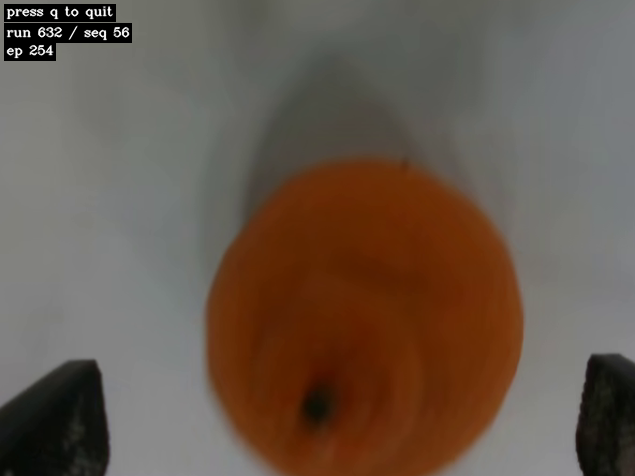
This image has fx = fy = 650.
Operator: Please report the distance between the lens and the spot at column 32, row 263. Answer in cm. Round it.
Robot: 21
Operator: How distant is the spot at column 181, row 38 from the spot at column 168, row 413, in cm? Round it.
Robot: 12
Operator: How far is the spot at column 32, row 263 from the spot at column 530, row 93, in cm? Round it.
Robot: 16
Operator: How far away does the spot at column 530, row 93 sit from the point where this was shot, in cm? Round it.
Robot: 19
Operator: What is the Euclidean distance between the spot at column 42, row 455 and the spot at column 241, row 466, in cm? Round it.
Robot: 13
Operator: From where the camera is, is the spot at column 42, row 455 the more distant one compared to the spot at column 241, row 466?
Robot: No
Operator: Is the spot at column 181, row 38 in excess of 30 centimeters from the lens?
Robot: No
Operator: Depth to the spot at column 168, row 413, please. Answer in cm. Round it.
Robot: 21
